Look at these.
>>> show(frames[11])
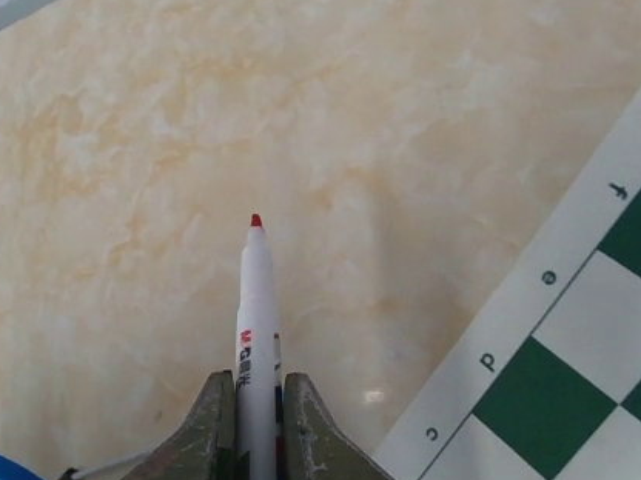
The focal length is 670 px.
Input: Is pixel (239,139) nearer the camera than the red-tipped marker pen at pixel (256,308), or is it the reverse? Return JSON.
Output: {"result": "red-tipped marker pen at pixel (256,308)"}
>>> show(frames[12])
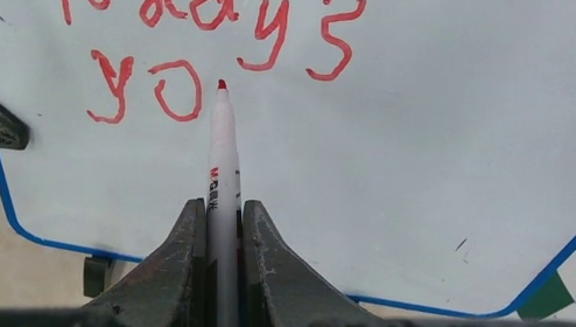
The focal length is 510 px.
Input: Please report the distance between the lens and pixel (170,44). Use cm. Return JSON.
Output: {"result_cm": 19.4}
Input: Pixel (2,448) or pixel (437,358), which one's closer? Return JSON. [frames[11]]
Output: {"result": "pixel (437,358)"}
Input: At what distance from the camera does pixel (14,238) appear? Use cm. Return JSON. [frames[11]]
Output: {"result_cm": 45.4}
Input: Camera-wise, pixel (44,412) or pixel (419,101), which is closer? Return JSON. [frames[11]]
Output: {"result": "pixel (419,101)"}
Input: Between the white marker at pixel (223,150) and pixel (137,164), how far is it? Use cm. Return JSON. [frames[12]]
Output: {"result_cm": 10.0}
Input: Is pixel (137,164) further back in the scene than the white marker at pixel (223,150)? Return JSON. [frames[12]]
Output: {"result": true}
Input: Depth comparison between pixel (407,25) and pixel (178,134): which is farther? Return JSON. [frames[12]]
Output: {"result": "pixel (178,134)"}
